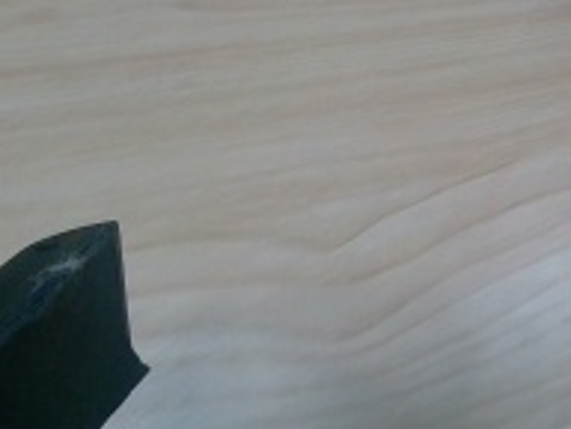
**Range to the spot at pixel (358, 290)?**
The spot at pixel (358, 290) sits about 15.8 cm away.

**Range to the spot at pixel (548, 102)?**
The spot at pixel (548, 102) sits about 19.6 cm away.

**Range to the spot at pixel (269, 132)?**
The spot at pixel (269, 132) sits about 19.1 cm away.

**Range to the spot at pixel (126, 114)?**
The spot at pixel (126, 114) sits about 19.7 cm away.

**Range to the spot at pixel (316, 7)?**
The spot at pixel (316, 7) sits about 22.7 cm away.

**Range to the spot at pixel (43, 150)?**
The spot at pixel (43, 150) sits about 18.9 cm away.

